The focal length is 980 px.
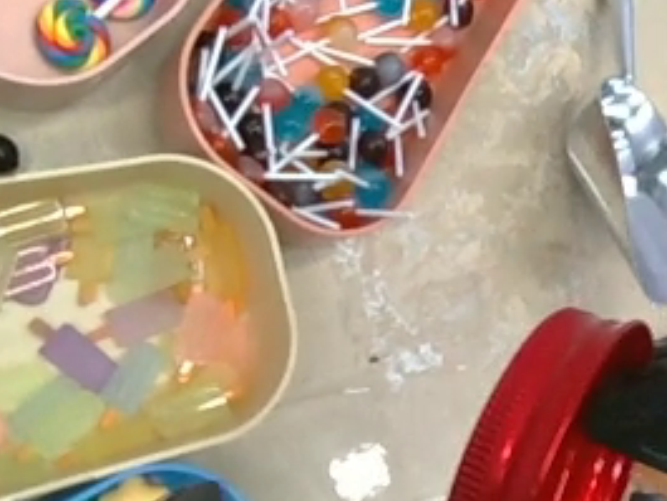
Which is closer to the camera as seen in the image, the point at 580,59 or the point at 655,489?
the point at 655,489

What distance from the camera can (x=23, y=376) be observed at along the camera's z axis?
0.358 meters

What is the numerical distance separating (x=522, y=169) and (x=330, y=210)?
0.121m

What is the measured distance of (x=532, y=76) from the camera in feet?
1.574

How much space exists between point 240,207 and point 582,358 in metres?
0.218

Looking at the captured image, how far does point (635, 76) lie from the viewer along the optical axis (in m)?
0.509

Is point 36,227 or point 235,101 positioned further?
point 235,101

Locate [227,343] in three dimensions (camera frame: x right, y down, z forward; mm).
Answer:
(-40, 36, 384)

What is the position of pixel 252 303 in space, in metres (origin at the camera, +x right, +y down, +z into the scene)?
(-0.030, 0.021, 0.382)

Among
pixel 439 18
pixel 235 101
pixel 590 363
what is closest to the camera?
pixel 590 363

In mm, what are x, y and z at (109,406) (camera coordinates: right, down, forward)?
(-80, 57, 366)

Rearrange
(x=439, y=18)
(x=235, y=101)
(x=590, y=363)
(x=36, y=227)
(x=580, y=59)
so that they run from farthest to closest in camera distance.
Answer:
(x=580, y=59) → (x=439, y=18) → (x=235, y=101) → (x=36, y=227) → (x=590, y=363)

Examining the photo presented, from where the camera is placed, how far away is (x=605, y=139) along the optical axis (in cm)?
44.5

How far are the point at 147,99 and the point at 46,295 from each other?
8.5cm

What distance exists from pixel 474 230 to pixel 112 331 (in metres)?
0.172

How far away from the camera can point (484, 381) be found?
0.446 metres

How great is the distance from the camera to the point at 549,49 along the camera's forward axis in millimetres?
487

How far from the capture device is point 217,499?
14.5 centimetres

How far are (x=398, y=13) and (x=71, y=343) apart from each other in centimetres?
19.5

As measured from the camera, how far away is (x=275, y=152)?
1.285ft

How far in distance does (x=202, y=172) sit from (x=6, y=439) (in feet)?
0.374

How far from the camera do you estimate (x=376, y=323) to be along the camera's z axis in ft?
1.402

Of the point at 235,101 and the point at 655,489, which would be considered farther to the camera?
the point at 655,489
